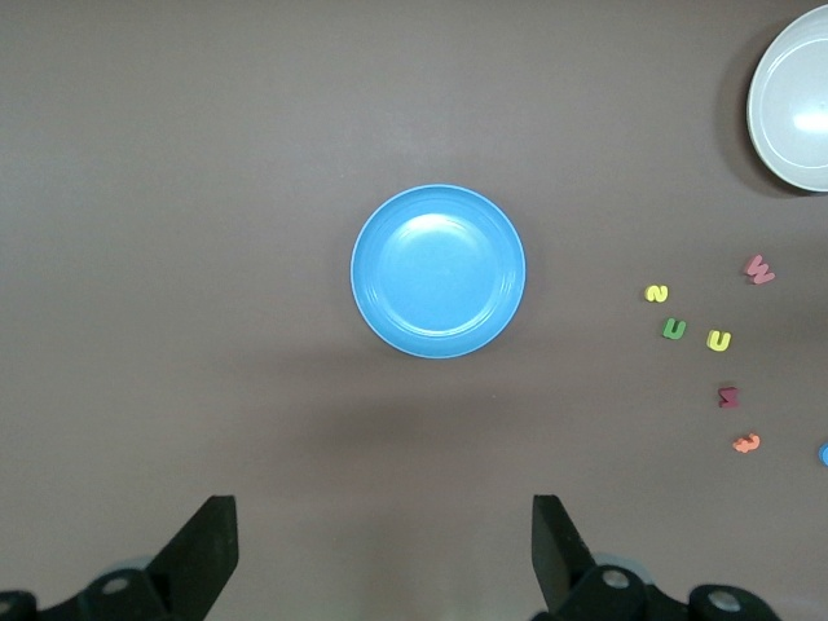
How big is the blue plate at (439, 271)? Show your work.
Physical span ≈ 20.0 cm
Opposite edges: (349, 272), (525, 272)
Span in the image = 525 - 349 = 176 px
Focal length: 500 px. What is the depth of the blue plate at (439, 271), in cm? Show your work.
Distance from the camera = focal length · physical span / span in the image = 500 · 20.0 / 176 = 56.8 cm
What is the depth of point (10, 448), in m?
0.62
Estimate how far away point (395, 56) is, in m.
0.55
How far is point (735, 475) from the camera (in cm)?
64.6
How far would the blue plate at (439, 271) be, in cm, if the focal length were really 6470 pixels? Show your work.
Distance from the camera = focal length · physical span / span in the image = 6470 · 20.0 / 176 = 735.2 cm
